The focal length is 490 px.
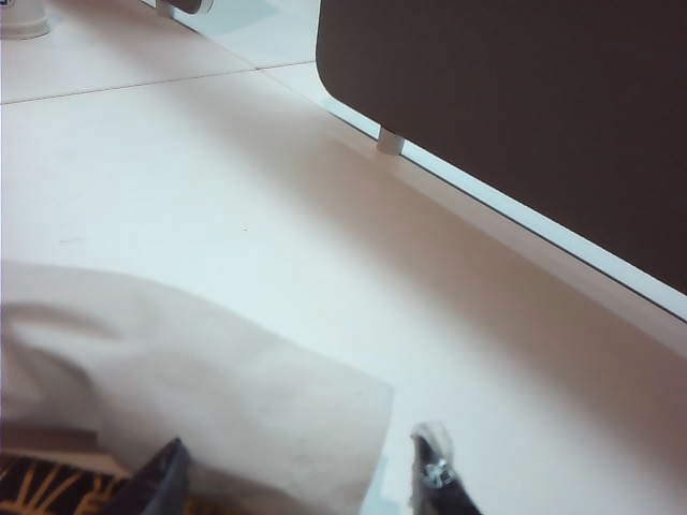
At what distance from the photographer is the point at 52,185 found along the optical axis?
0.31 m

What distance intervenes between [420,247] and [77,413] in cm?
24.7

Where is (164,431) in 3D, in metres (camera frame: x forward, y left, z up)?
(0.100, 0.038, -0.036)

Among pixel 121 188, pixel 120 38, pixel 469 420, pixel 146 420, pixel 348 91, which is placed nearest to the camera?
pixel 146 420

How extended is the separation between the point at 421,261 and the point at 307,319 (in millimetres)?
93

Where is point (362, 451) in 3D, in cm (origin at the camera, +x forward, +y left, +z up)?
(10.6, -0.3, -4.2)

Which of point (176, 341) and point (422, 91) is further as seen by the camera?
point (422, 91)

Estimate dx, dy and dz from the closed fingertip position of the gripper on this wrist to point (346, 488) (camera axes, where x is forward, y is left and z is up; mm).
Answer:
(6, -8, -11)

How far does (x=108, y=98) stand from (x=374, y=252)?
0.28 m

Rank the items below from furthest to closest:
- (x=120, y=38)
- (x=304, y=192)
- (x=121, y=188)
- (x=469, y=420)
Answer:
(x=120, y=38) > (x=304, y=192) > (x=121, y=188) > (x=469, y=420)

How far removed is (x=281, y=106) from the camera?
469 millimetres

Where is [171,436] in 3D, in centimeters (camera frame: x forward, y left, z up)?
(10.0, 3.6, -3.7)

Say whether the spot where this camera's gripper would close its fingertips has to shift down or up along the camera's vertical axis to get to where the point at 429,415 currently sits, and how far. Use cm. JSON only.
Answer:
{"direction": "down", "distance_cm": 3.6}

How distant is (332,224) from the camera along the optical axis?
331 millimetres

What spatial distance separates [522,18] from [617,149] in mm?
98

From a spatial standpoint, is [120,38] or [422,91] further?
[120,38]

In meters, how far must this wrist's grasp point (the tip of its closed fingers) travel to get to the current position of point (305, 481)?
0.009

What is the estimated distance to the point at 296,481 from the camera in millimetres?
99

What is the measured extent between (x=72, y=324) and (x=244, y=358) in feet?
0.13

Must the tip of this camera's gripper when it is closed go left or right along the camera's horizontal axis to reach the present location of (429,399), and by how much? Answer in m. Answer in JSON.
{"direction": "right", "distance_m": 0.047}

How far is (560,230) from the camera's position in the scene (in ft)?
1.21

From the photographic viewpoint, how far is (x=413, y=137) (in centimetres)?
39.6

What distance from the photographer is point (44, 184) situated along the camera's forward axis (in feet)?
1.02

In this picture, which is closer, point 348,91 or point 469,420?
point 469,420

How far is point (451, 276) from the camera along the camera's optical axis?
1.009 ft

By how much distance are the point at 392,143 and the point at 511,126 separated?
11.8 cm

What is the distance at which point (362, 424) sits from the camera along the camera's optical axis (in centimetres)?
10.9
